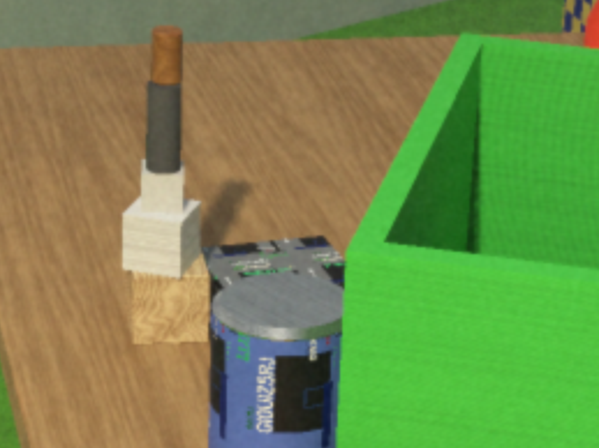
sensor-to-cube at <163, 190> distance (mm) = 1230
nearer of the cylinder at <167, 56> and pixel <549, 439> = pixel <549, 439>
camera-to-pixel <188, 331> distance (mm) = 1255
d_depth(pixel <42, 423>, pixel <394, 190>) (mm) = 253
